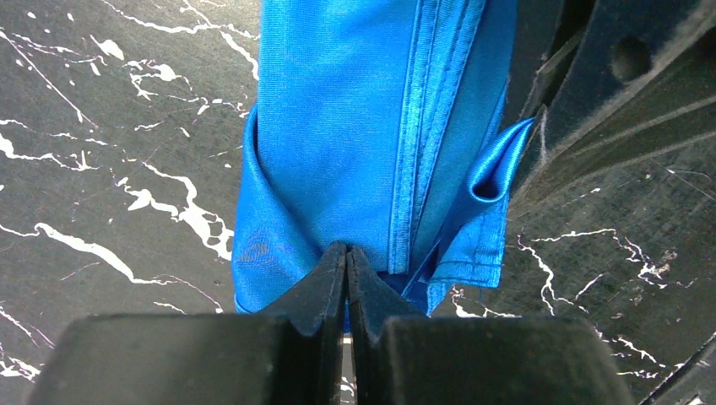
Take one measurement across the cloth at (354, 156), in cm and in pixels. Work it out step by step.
Physical size ≈ 9.8 cm
Opposite edges: (243, 156), (519, 156)
Size in the image = 519 - 243 = 276 px
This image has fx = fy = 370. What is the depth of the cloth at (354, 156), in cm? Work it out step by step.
Depth = focal length * physical size / size in the image = 370 * 9.8 / 276 = 13.1 cm
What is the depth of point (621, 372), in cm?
18.9
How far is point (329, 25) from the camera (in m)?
0.128
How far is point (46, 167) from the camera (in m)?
0.158
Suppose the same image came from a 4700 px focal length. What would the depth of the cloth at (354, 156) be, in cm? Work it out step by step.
Depth = focal length * physical size / size in the image = 4700 * 9.8 / 276 = 166.9 cm
